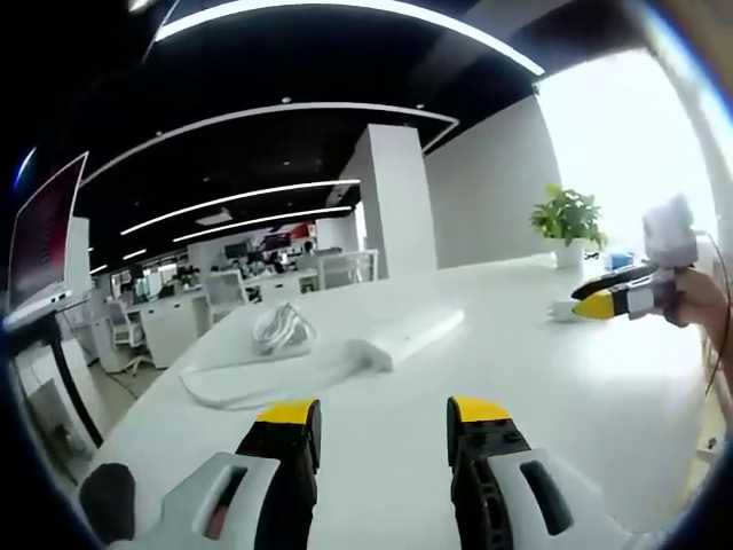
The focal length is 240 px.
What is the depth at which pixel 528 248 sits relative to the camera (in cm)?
237.9

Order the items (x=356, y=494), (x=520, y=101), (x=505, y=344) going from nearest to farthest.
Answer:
1. (x=356, y=494)
2. (x=505, y=344)
3. (x=520, y=101)

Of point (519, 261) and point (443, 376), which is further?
point (519, 261)

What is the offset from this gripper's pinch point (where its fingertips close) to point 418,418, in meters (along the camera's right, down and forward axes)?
(0.040, 0.070, 0.073)

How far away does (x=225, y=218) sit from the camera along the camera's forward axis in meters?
4.347

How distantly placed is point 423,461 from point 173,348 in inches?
107.57

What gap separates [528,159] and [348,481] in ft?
9.868

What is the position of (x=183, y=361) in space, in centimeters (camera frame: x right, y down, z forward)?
(-33.8, 13.0, 30.7)

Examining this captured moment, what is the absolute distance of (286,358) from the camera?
1.092 feet

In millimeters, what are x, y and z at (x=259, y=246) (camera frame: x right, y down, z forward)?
(-2545, -860, 4719)

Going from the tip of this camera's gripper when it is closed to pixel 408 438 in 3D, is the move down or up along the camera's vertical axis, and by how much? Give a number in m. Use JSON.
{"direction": "down", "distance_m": 0.077}

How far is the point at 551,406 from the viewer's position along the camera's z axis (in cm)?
16.7

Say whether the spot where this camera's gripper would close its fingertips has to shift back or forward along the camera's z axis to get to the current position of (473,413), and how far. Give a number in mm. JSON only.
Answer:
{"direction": "back", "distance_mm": 42}

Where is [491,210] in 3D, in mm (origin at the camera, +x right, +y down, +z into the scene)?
(1487, -1003, 2814)

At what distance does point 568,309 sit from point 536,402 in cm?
22.1

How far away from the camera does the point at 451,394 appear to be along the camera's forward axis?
22.4cm

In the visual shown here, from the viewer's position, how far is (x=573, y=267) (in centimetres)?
74.5

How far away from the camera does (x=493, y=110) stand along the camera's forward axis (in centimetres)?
229.7

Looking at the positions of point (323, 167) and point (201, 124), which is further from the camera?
point (323, 167)

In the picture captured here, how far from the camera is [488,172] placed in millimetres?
2700

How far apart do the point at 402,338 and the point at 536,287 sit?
0.478 metres

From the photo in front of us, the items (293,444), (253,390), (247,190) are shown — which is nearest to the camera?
(293,444)

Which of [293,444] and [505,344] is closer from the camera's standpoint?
[293,444]

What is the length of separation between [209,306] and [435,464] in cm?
247.8

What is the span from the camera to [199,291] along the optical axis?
6.752 ft

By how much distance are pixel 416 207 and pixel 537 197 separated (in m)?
1.522

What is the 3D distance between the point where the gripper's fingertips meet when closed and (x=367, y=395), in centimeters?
13.3
